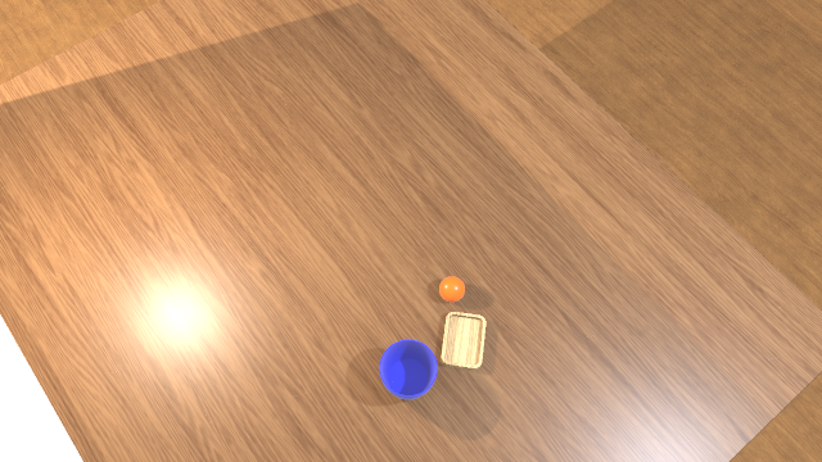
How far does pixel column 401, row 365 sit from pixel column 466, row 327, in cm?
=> 11.5 centimeters.
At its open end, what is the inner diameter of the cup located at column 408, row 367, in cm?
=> 7.8 centimeters.
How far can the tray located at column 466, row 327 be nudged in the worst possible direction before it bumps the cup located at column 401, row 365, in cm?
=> 2.1 centimeters.
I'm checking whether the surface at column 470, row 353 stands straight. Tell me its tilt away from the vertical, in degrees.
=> 90°.
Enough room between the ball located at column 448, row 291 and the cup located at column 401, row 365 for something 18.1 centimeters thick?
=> No.
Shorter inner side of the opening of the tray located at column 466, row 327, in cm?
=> 5.2 centimeters.
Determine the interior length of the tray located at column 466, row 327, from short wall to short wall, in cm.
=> 7.4 centimeters.
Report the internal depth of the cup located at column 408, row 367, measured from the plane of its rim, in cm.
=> 5.9 centimeters.
